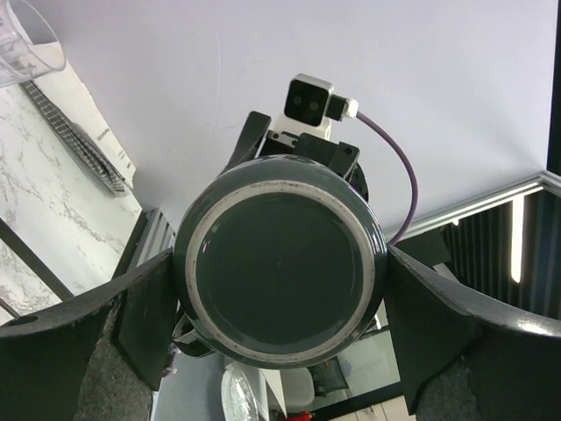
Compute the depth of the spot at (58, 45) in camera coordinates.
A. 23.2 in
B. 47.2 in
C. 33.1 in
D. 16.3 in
A
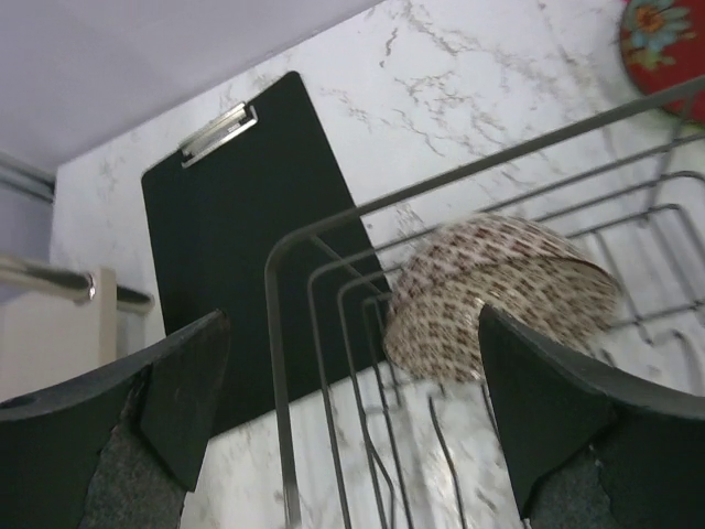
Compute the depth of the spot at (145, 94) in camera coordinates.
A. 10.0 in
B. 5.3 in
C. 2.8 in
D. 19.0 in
D
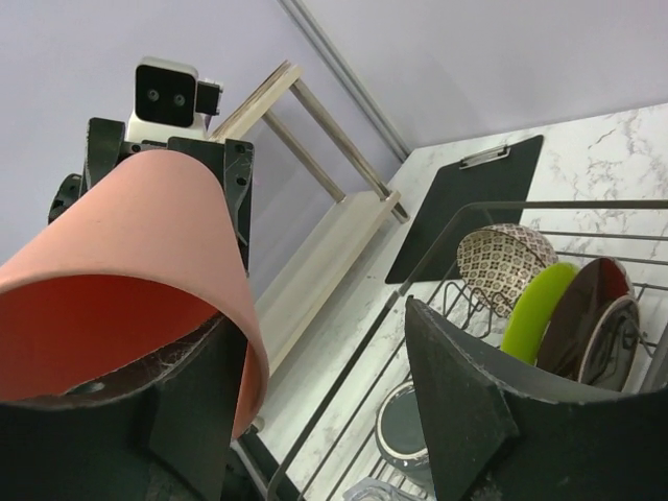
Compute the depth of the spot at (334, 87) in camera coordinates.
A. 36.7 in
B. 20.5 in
A
